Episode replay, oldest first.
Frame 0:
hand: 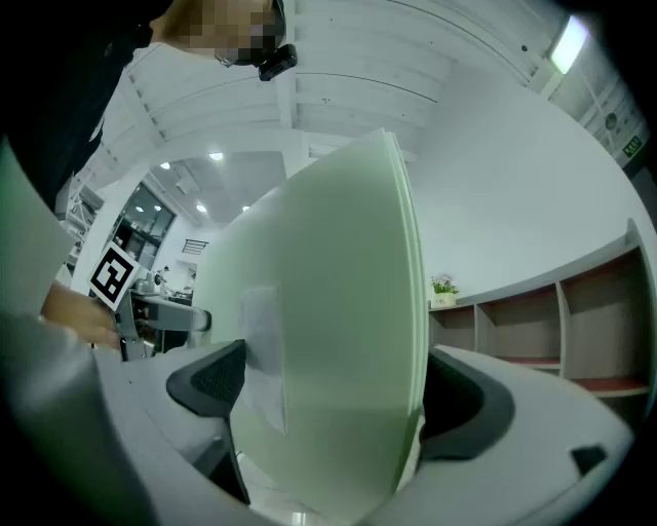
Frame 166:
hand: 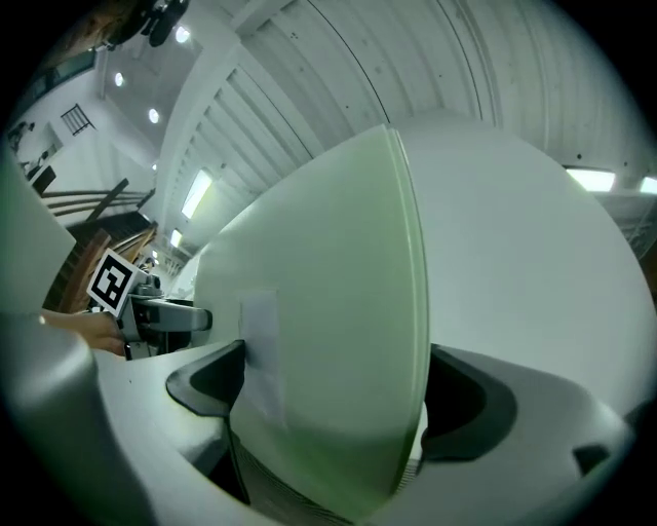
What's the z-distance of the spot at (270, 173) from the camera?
1.7 m
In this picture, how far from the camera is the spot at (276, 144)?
1.4 m
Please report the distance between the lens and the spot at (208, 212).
2.4 m
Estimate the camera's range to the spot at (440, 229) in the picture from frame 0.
1.0 m
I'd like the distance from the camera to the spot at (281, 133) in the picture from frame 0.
1.3 m
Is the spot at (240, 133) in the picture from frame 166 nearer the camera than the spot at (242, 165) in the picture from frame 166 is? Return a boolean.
True
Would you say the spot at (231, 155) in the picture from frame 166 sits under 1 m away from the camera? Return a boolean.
False
